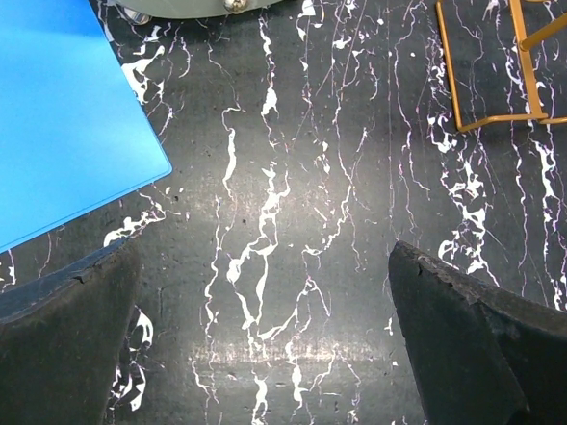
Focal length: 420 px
How far is the blue clipboard located at [13, 99] displaced sideways from the gripper fingers (millimeters)?
Answer:
209 mm left.
What is the projected distance from the fingertips to the blue clipboard located at [13, 99] along the approach direction (millimeters)?
Answer:
198 mm.
